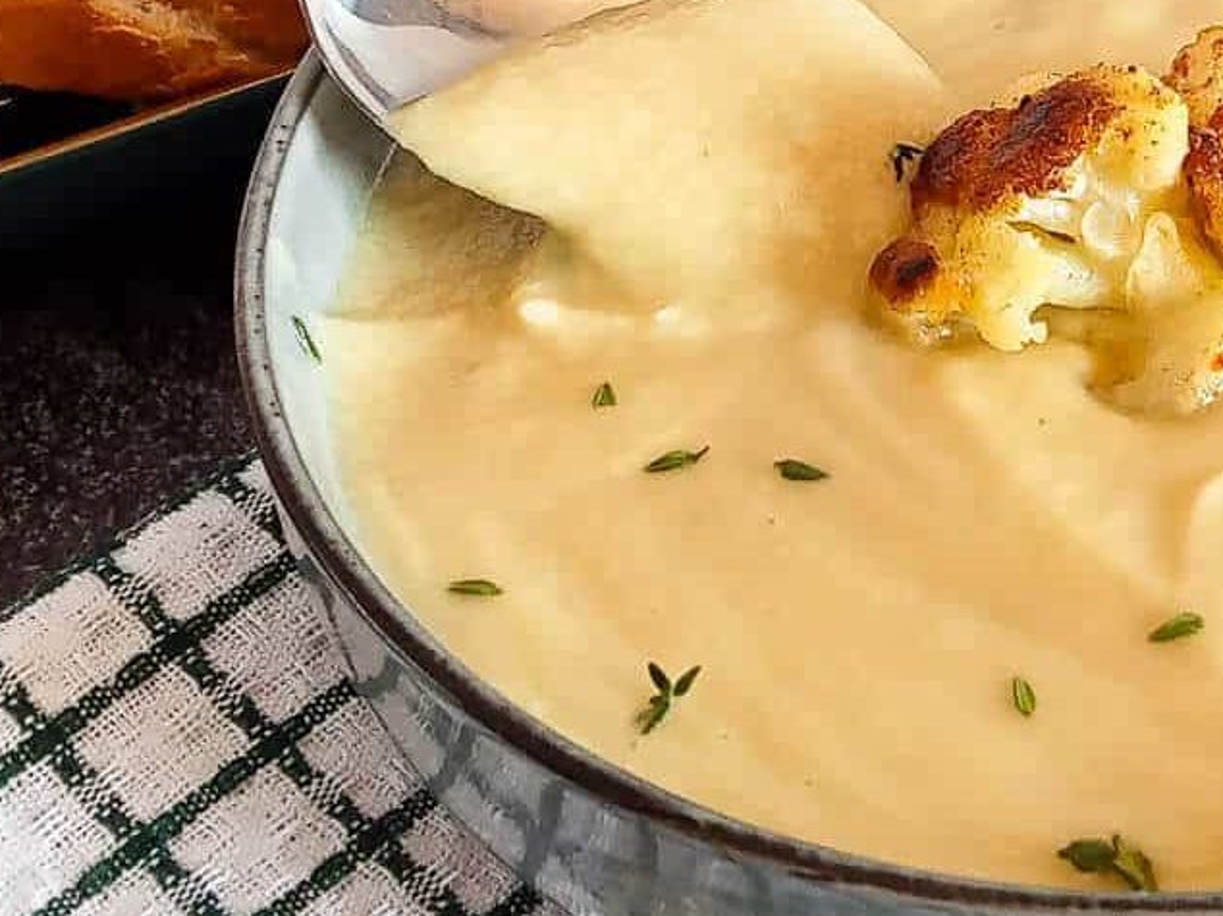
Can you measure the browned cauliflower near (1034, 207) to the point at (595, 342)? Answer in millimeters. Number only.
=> 45
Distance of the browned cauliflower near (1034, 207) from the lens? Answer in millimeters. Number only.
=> 348
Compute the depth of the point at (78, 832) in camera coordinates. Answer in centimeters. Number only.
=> 35.0
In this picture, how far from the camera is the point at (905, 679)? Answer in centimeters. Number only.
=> 32.5
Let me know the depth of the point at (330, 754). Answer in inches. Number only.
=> 14.1
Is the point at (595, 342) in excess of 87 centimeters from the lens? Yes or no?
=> no
